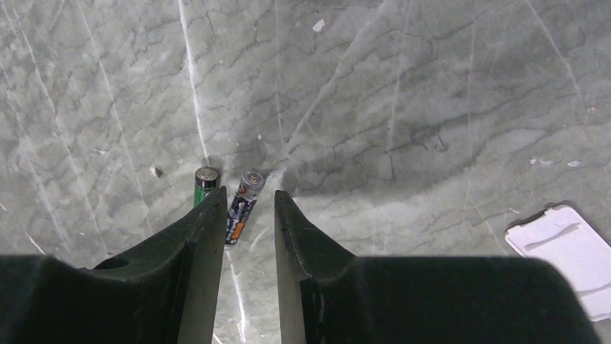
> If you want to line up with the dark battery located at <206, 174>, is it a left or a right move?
left
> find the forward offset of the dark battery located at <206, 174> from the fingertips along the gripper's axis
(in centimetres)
1.0
